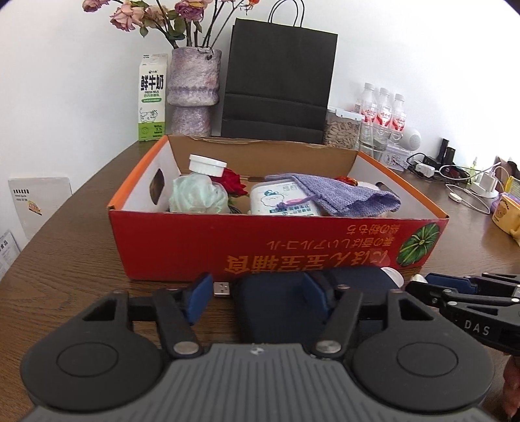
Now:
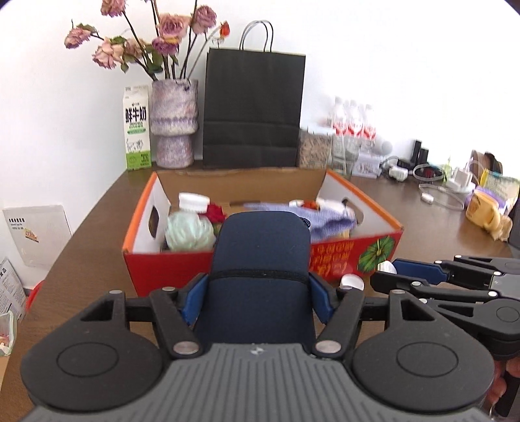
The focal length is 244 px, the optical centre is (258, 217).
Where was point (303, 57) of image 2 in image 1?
[335, 35]
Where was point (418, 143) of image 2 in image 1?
[445, 142]
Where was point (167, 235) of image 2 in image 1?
[171, 201]
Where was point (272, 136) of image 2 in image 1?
[298, 115]
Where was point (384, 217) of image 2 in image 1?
[426, 204]
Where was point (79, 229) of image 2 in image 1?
[74, 196]
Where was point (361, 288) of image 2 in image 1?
[401, 284]
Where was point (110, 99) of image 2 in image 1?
[126, 68]
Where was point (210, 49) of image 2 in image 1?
[237, 19]
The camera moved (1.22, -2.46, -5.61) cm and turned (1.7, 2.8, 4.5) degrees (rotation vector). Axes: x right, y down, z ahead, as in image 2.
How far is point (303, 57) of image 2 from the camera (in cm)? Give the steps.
Match in image 1: (335, 35)
Lens distortion: too large to triangulate
Estimated depth ≈ 51.9 cm
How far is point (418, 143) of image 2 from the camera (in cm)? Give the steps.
Match in image 1: (445, 142)
Lens distortion: too large to triangulate
Estimated depth ≈ 80.3 cm
